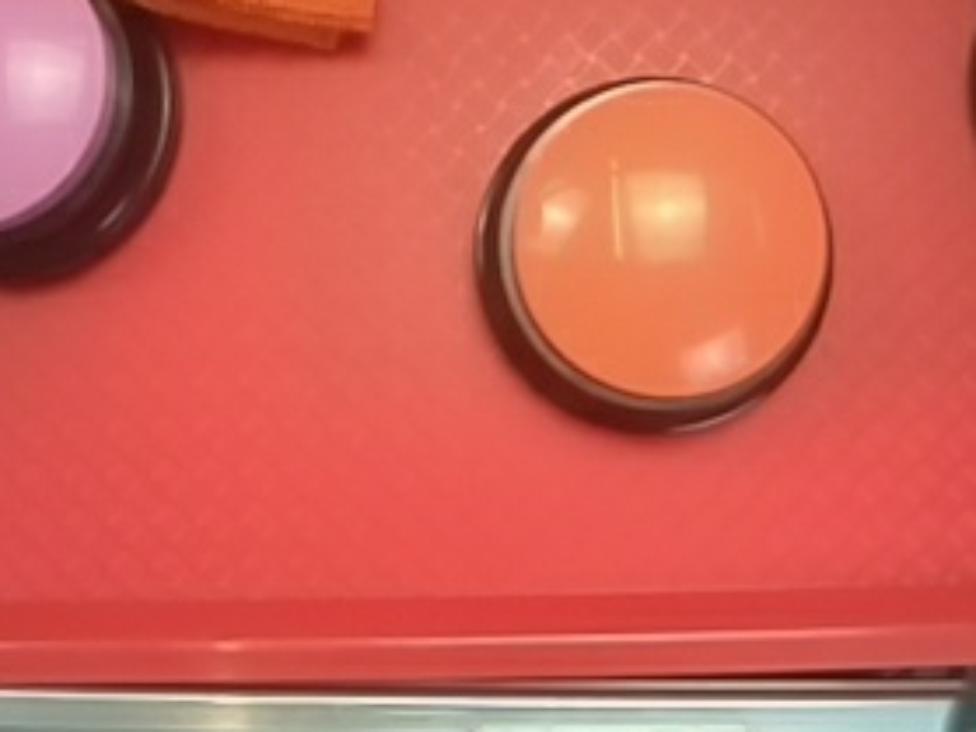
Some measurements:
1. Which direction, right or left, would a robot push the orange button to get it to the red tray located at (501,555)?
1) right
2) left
2)
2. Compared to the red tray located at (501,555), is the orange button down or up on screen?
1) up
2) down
1)
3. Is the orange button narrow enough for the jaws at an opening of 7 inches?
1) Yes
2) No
1)
